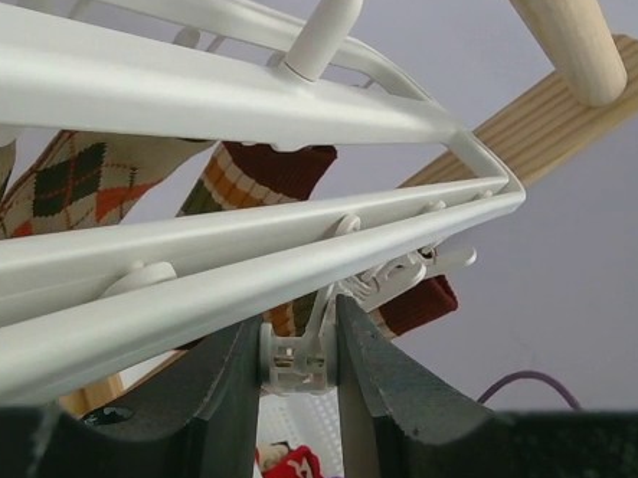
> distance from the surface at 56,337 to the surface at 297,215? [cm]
Looks like 7 centimeters.
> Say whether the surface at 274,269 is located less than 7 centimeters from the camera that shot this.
No
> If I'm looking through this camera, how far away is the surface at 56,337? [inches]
Close to 3 inches.
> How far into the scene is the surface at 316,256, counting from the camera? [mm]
Roughly 126 millimeters.
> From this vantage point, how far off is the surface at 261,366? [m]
Roughly 0.14 meters from the viewpoint.
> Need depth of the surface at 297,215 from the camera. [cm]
Maybe 13 centimeters.
